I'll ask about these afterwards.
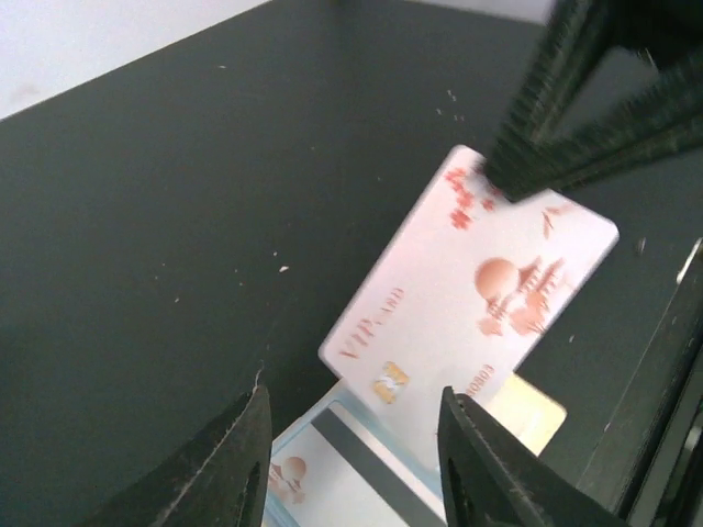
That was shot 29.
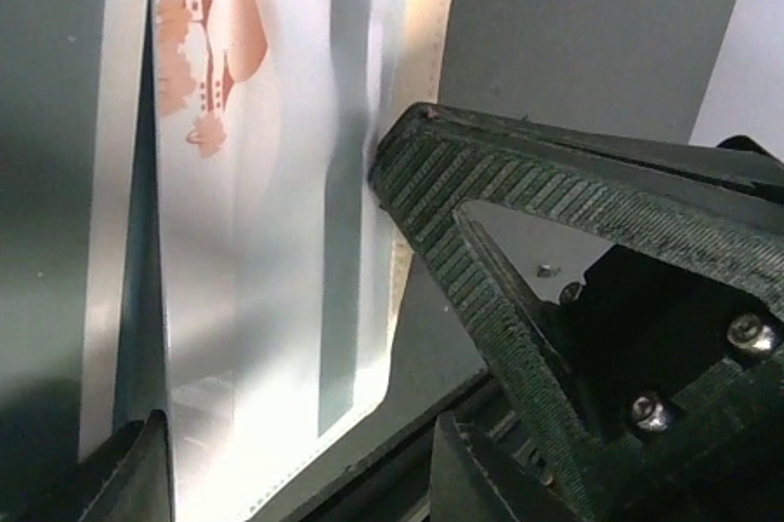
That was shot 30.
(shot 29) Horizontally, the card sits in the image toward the right.
